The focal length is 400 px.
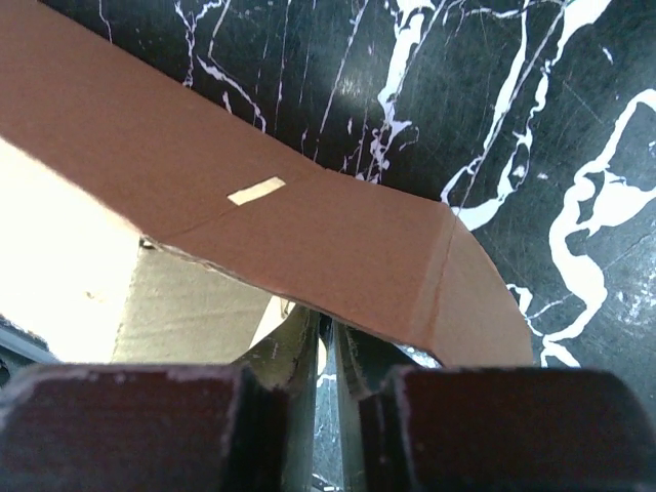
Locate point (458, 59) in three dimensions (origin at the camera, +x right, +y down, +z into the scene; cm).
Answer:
(4.0, -5.9, 12.4)

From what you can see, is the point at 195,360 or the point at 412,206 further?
the point at 412,206

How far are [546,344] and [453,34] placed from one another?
0.378 ft

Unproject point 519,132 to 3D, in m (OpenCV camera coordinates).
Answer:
(0.059, -0.037, 0.126)

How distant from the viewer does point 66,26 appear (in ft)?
0.52

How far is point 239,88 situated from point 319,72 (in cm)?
3.4

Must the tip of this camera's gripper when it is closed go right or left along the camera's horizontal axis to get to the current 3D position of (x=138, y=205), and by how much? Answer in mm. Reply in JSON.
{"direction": "left", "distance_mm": 38}

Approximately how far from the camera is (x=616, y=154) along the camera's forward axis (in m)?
0.12

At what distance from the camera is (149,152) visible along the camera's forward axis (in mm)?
101

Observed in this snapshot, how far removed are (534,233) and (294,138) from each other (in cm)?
9.4

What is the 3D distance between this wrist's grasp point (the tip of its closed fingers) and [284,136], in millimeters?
66

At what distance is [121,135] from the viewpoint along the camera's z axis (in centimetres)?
10.1

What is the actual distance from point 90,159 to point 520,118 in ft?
0.39

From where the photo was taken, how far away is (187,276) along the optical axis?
0.08 meters

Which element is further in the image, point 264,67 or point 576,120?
point 264,67

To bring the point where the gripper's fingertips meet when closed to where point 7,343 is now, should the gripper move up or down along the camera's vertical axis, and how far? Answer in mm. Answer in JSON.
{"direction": "down", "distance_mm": 60}

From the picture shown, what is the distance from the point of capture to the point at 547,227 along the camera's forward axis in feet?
0.44

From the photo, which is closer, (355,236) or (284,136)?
(355,236)

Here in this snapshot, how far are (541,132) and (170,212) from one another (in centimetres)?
11.1

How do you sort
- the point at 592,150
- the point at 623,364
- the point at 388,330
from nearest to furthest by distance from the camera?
the point at 388,330 → the point at 592,150 → the point at 623,364

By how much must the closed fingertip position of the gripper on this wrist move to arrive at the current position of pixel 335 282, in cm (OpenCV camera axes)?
(0.3, -1.3, -6.5)

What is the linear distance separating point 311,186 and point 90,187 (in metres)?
0.06

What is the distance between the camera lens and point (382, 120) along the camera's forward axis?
5.53 inches

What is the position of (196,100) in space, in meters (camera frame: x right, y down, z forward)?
(-0.052, -0.058, 0.154)

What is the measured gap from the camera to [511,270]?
14.5 cm

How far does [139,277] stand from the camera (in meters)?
0.07

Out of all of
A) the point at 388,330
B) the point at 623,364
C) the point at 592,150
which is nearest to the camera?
the point at 388,330
